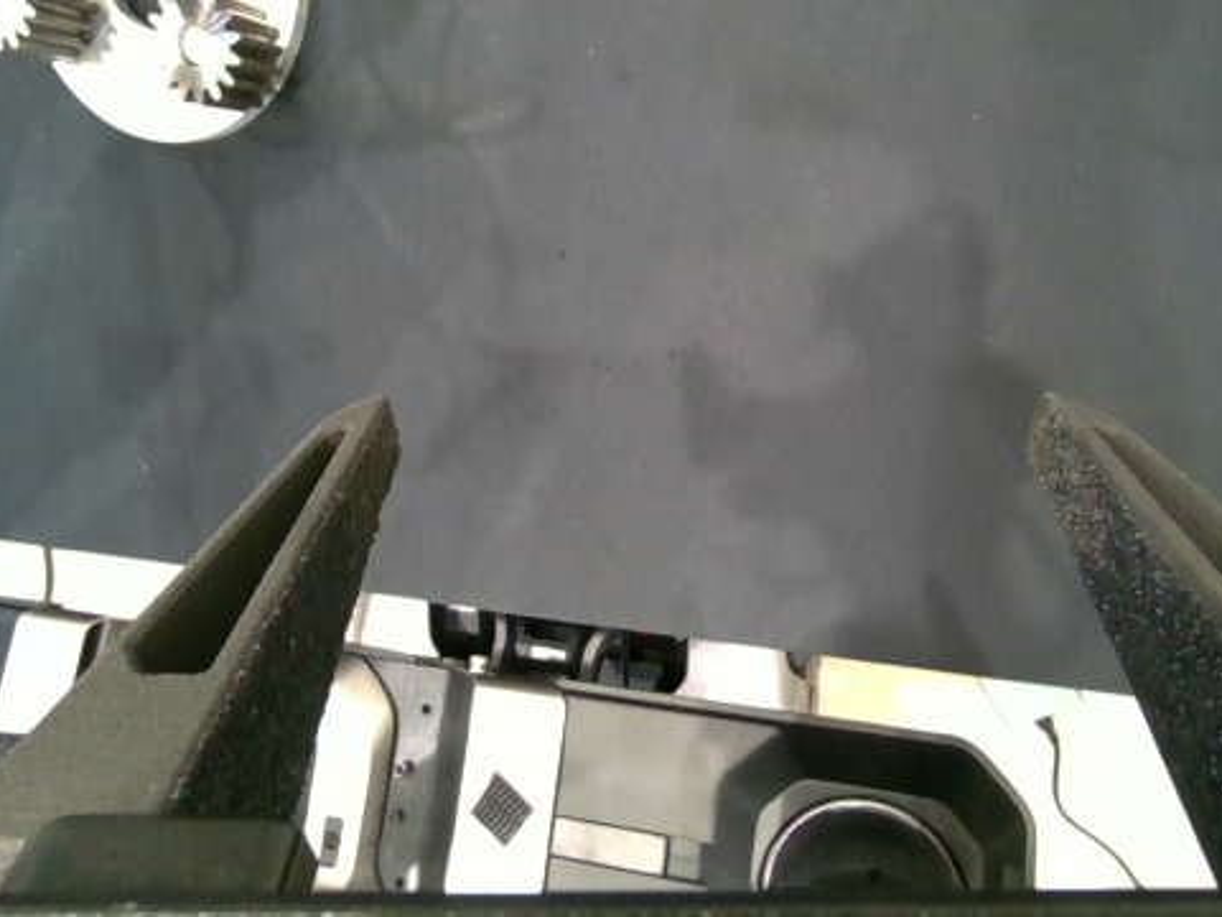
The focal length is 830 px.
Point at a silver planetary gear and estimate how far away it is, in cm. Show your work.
Pixel: (232, 80)
Edges: (169, 54), (281, 54)
Span in the image = 281 - 169 = 112 px
Physical span ~ 4.0 cm
Depth = focal length * physical span / span in the image = 830 * 4.0 / 112 = 29.6 cm
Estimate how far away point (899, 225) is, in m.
0.289
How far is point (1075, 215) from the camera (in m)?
0.274
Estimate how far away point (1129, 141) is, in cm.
26.5
